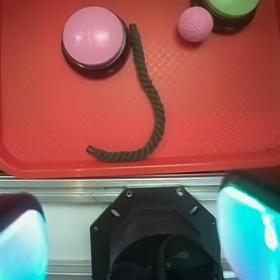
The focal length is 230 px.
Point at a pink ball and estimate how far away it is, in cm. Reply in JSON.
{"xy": [195, 23], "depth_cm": 27.3}
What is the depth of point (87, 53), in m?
0.28
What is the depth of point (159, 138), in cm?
29.6
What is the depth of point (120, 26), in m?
0.28
